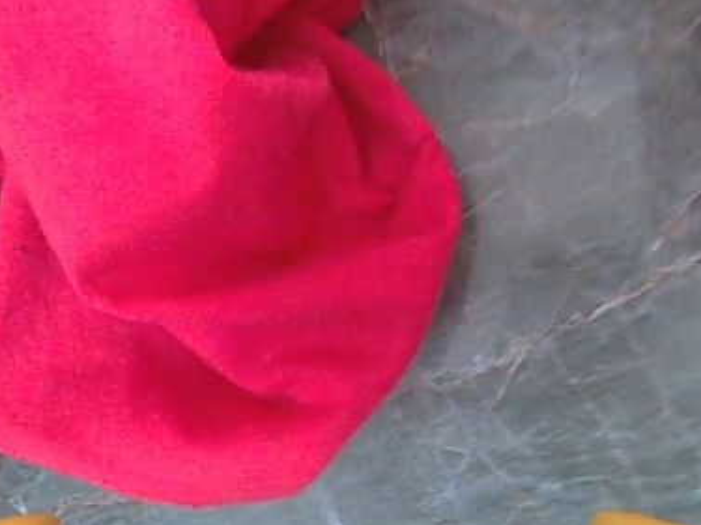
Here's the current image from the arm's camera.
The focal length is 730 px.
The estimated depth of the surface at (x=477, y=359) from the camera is 6.3 in.
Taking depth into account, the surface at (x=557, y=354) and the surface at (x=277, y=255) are 2.5 in apart.
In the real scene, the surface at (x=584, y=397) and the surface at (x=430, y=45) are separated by 3.3 in, point to point.
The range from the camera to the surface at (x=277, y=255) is 5.6 in.
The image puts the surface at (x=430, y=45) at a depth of 6.6 in.
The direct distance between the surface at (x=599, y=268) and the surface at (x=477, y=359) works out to 1.3 in.
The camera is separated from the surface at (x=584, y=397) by 6.0 in.
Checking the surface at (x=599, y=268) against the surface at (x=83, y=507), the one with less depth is the surface at (x=599, y=268).
